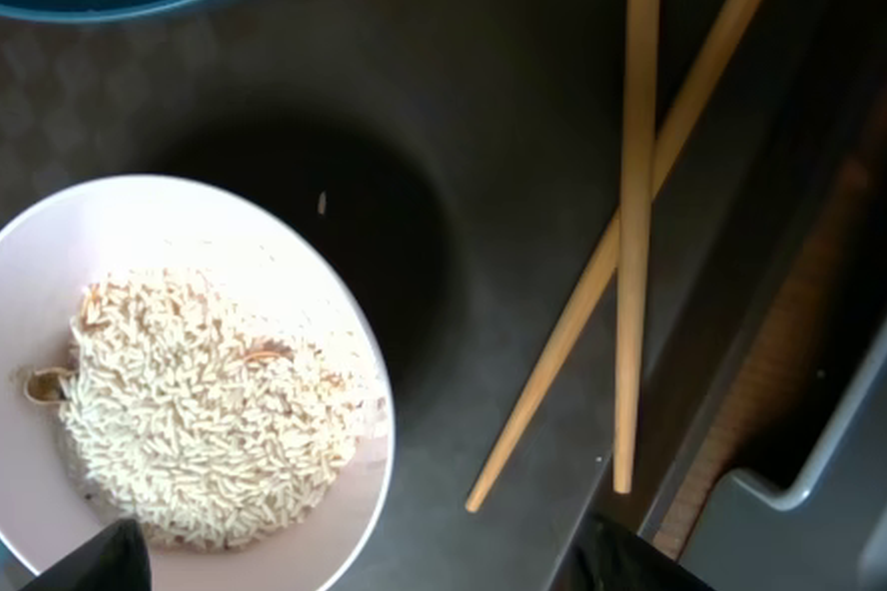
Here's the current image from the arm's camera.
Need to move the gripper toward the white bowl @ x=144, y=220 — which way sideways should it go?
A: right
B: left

B

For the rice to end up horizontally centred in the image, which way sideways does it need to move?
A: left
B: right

B

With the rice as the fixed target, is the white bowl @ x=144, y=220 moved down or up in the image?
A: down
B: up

A

